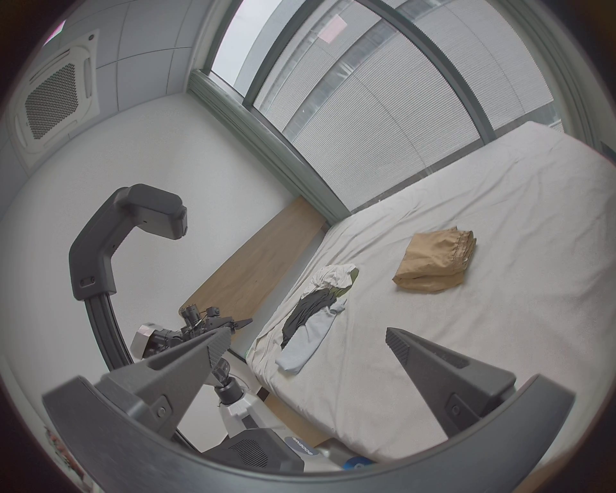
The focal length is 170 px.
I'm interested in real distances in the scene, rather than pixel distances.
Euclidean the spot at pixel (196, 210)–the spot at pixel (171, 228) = 115.7 centimeters
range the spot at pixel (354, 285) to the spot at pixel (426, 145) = 116.2 centimeters
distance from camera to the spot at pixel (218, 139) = 140.4 centimeters
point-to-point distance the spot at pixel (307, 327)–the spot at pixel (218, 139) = 186.9 centimeters
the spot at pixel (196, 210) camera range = 113.3 centimeters
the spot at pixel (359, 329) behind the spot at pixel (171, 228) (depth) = 31.4 centimeters
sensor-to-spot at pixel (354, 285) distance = 74.2 centimeters
